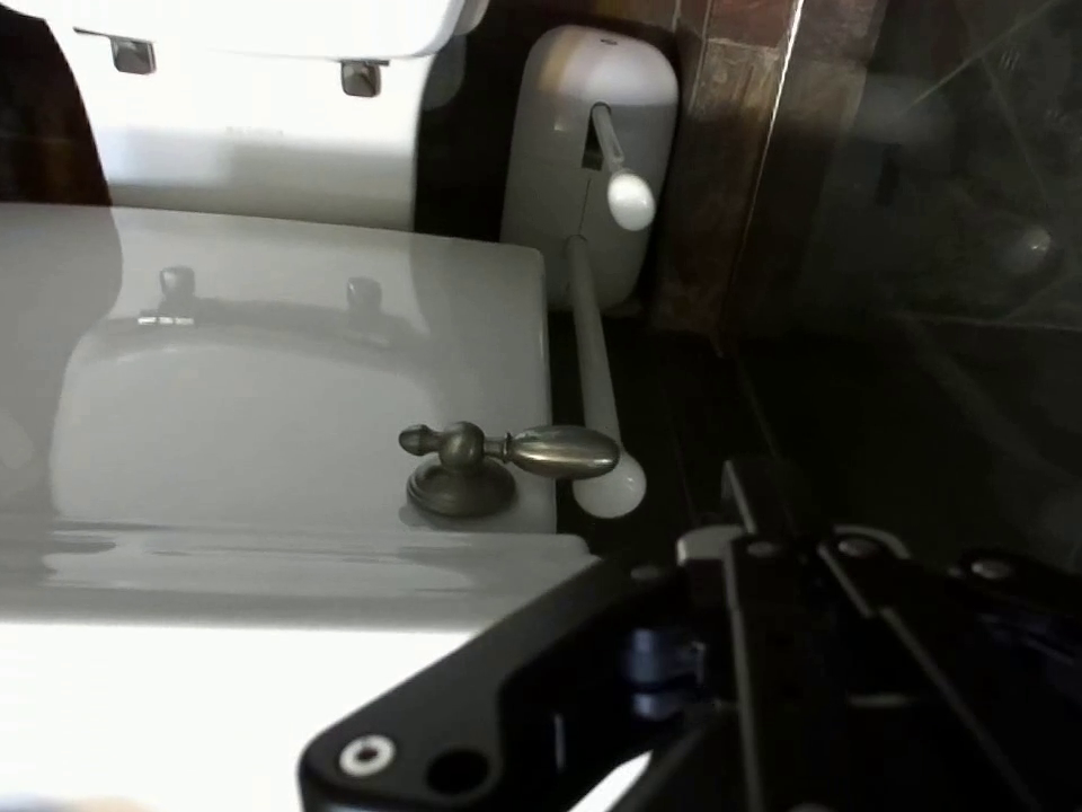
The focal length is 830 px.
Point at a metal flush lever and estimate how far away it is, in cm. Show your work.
Position in the image: (460, 486)
Edge pixels: (418, 469), (612, 469)
Size in the image = 612 - 418 = 194 px
True size ~ 7.8 cm
Depth = focal length * true size / size in the image = 830 * 7.8 / 194 = 33.4 cm
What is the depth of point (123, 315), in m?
0.43
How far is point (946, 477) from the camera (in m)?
0.74
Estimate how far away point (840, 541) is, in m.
0.13
